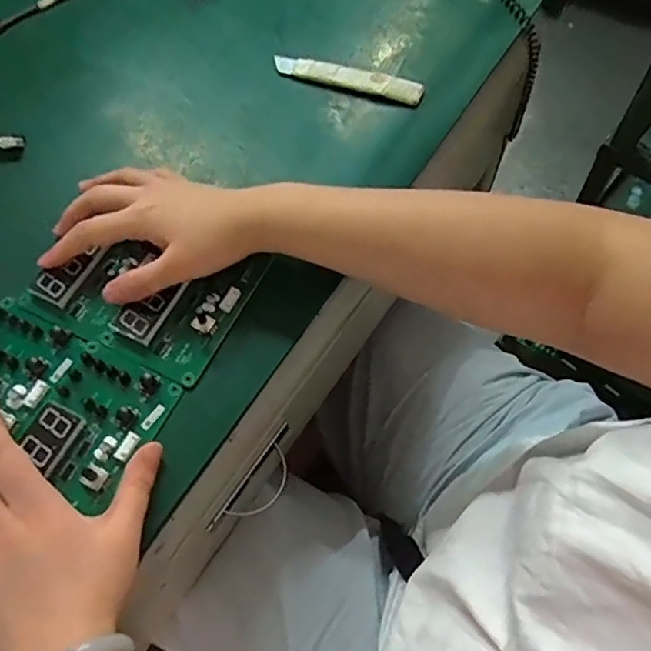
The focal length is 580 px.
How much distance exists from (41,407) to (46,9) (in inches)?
16.42

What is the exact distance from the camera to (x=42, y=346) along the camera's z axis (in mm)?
408

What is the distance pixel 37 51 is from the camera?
545mm

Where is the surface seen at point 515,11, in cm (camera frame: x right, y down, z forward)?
(18.5, -30.5, 56.8)

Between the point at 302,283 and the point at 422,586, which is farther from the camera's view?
the point at 302,283

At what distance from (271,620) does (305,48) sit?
49.7 centimetres

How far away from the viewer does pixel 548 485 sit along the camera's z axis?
310 millimetres

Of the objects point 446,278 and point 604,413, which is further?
point 604,413

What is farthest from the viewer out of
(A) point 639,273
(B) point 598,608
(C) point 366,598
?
(C) point 366,598

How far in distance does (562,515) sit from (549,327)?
111 mm

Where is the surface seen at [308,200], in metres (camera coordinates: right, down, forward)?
(-0.011, -0.080, 0.376)

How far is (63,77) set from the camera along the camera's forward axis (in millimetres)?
541

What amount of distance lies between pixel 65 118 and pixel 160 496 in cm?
35.8

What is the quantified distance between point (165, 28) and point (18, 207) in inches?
8.79

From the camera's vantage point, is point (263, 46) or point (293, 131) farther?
point (263, 46)

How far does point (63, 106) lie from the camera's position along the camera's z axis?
1.735 feet

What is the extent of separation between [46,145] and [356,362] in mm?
369

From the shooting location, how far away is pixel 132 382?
39.3 centimetres

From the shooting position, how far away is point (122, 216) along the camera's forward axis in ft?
1.319

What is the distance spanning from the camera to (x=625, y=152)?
0.597m

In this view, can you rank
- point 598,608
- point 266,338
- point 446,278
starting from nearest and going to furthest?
point 598,608 < point 446,278 < point 266,338

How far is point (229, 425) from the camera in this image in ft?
1.283

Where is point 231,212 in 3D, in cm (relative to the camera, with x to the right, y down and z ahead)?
(-6.3, -7.5, 38.8)
